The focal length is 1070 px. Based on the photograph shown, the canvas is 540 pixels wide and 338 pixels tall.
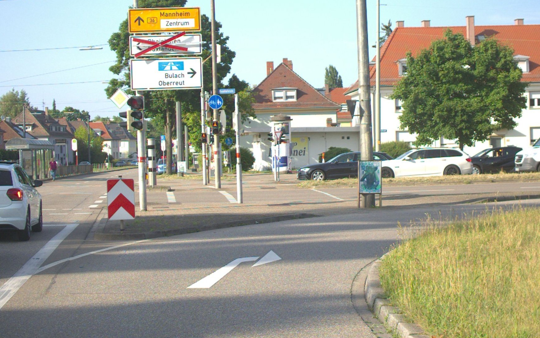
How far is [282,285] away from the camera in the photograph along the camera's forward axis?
12773 millimetres

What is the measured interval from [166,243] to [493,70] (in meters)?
52.8

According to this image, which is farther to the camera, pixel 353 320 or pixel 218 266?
pixel 218 266

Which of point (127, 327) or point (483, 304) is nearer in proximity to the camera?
point (483, 304)

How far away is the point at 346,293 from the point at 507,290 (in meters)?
2.20

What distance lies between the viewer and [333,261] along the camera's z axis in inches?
607

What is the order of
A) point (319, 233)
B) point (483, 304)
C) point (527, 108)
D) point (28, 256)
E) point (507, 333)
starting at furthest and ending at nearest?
point (527, 108) > point (319, 233) > point (28, 256) > point (483, 304) > point (507, 333)

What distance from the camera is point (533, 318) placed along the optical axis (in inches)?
339

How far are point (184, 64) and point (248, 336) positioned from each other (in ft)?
66.9

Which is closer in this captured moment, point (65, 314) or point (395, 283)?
point (65, 314)

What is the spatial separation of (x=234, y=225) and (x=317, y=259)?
21.9ft

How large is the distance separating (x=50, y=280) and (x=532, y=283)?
6.11 metres

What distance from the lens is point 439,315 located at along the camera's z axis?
28.7ft

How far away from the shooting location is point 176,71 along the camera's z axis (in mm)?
28940

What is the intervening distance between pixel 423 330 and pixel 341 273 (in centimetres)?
534

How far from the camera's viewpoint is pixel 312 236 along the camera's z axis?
64.5ft

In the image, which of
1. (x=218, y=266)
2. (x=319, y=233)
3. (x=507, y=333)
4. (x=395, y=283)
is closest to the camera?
(x=507, y=333)

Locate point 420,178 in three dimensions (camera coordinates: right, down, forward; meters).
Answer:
(5.95, 0.36, 42.16)

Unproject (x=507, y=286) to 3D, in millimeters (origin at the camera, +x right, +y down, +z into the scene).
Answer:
(2358, 1157, 10600)

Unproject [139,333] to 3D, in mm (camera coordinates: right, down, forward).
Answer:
(-1121, 1404, 9167)

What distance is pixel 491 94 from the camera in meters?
69.4

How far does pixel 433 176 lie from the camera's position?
43.5 meters

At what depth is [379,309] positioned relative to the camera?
10.6m
